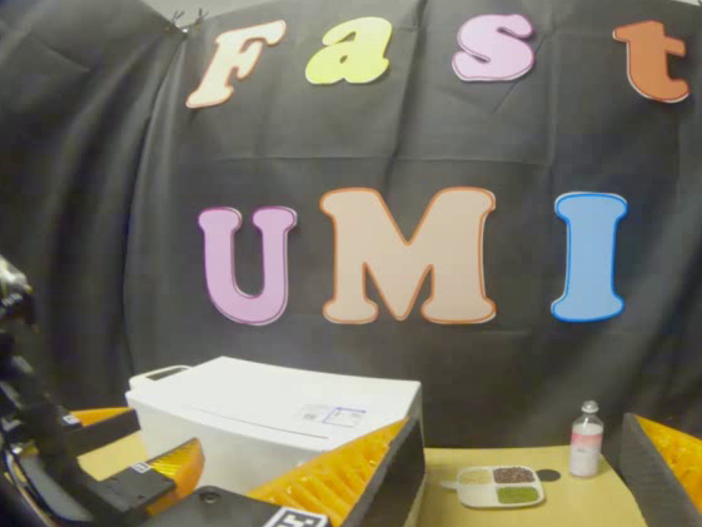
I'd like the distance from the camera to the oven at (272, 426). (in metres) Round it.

0.50 metres

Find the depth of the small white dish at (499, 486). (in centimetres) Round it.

62 centimetres

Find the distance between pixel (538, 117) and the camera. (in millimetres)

744 millimetres

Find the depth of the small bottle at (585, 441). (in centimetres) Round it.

60 centimetres

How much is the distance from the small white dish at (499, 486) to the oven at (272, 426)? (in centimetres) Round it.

45 centimetres

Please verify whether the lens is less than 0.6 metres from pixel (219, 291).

No

